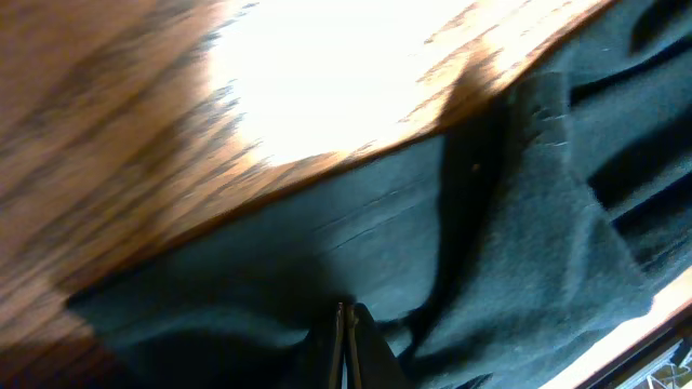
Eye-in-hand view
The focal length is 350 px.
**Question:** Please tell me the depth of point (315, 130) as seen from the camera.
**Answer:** About 0.087 m

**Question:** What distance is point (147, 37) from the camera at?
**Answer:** About 0.064 m

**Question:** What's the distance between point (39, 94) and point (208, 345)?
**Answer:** About 0.072 m

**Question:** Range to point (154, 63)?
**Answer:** About 0.066 m

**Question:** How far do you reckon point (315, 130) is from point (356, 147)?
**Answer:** About 0.013 m

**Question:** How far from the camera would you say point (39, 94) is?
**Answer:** About 0.062 m

